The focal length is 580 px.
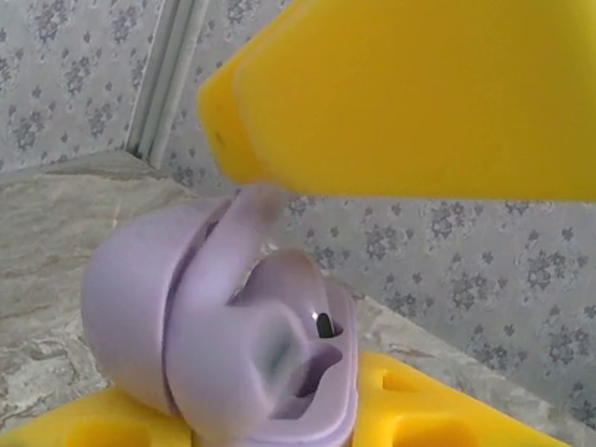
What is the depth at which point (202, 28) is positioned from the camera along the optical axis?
2.431ft

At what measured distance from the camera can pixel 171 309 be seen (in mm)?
71

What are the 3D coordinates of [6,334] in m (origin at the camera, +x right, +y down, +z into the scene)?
(-0.215, 0.082, 0.415)

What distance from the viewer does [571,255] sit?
62.1 centimetres

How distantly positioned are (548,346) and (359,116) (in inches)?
26.63

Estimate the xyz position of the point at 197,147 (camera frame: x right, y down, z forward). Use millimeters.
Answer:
(-141, -106, 798)

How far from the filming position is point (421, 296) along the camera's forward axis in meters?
0.700

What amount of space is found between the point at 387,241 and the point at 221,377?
25.29 inches

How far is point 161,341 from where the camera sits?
0.068 metres

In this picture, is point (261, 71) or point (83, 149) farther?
point (83, 149)

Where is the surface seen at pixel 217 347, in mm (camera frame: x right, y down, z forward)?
(-10, 15, 70)

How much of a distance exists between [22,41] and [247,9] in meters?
0.277

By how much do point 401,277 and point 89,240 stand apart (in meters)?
0.362

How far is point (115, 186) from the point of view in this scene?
0.669 meters

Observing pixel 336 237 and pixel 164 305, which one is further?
pixel 336 237

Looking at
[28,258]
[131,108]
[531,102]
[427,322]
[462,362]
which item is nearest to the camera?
[531,102]

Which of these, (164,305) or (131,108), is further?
(131,108)

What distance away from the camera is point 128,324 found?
6.9 centimetres

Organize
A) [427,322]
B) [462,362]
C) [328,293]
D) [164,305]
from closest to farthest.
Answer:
1. [164,305]
2. [328,293]
3. [462,362]
4. [427,322]

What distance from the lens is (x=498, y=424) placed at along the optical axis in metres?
0.074

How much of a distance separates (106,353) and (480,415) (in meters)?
0.047

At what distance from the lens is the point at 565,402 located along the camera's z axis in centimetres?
66.6
